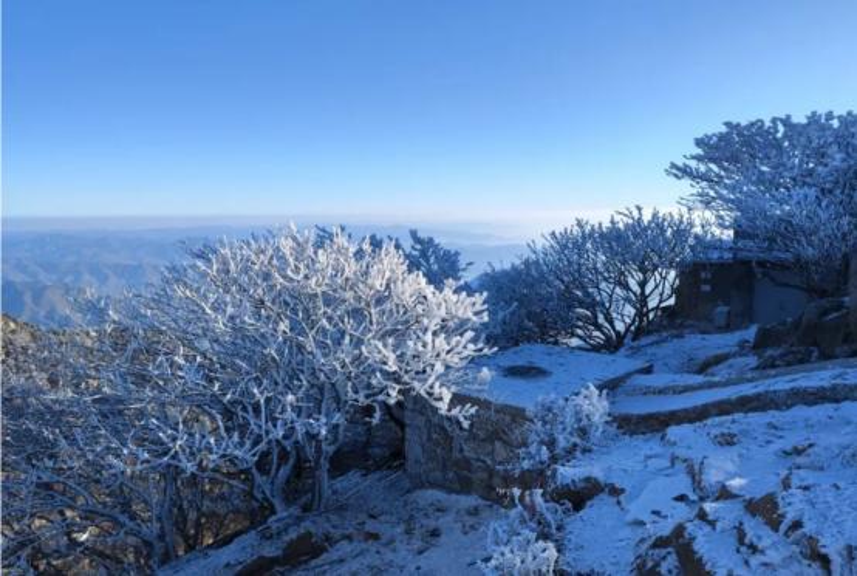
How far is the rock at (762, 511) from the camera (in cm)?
273.0
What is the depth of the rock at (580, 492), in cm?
395.3
